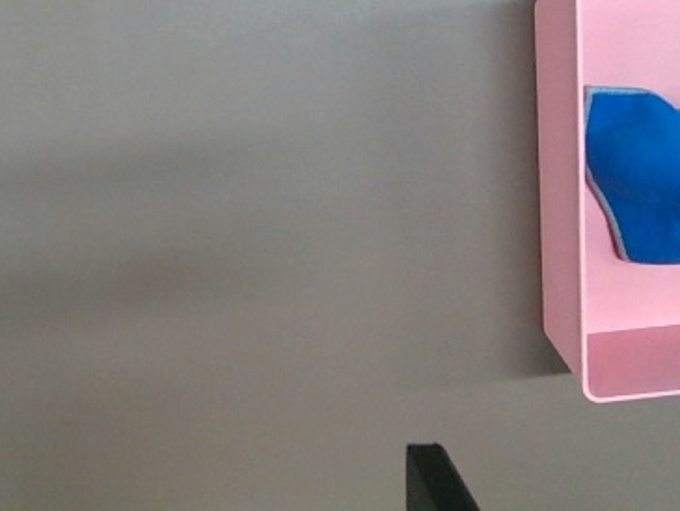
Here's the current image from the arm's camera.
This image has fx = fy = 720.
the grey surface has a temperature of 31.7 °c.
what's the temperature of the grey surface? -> 31.7 °c
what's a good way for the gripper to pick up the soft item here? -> pinch an edge or a raised bit of the fabric and lift it straight up so it clears the walls around it.
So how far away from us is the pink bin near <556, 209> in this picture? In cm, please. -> About 61 cm.
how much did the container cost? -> i can't tell its price from a photo.
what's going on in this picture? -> a pink bin with a blue piece of cloth in it sits at the right side of a plain grey surface, with a dark gripper tip poking in at the bottom.
